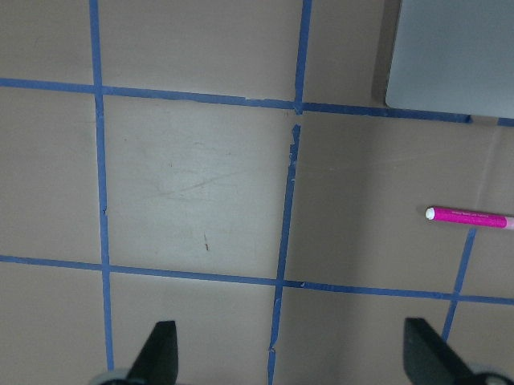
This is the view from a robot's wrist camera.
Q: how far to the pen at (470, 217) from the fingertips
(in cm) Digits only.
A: 39.6
